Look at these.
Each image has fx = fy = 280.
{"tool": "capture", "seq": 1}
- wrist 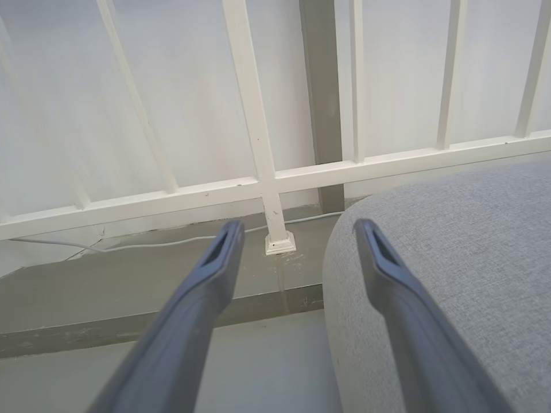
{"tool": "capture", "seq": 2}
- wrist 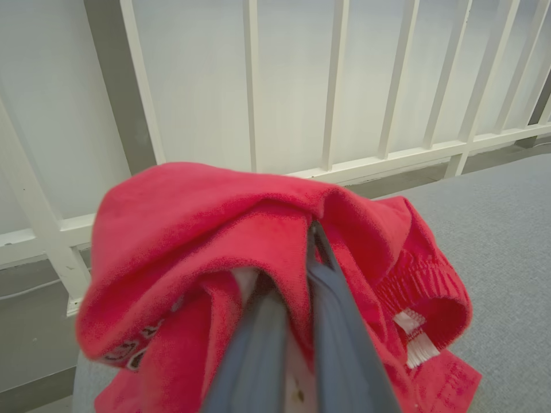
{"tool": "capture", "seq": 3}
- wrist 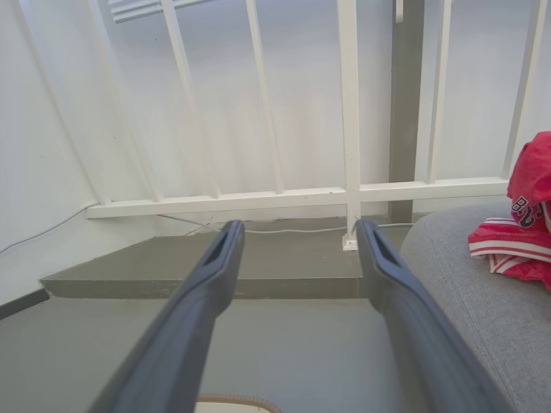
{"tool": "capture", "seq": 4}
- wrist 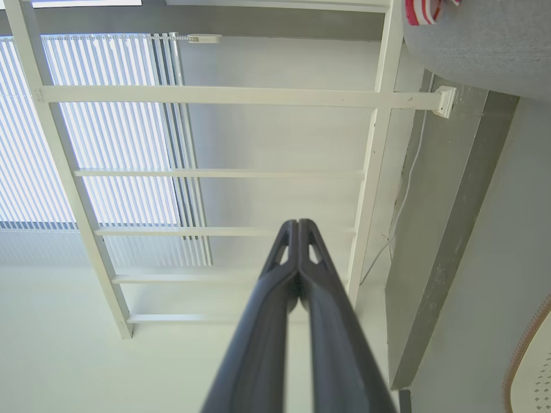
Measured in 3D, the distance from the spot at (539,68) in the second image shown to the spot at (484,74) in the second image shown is 457 mm.
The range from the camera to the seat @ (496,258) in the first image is 188 mm.
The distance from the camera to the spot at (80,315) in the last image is 1153 mm.
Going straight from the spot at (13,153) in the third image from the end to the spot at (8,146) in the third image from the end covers 12 mm.
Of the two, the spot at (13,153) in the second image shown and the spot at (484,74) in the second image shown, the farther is the spot at (484,74) in the second image shown.
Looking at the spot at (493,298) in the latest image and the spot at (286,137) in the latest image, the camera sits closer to the spot at (493,298) in the latest image.
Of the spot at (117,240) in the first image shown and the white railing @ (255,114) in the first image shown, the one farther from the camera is the spot at (117,240) in the first image shown.
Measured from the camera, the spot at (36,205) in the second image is 485 mm away.
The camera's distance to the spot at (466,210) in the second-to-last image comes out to 436 mm.
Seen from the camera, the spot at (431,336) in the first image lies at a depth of 61 mm.
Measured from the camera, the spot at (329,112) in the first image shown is 732 mm away.
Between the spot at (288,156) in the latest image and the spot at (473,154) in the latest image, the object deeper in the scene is the spot at (288,156) in the latest image.
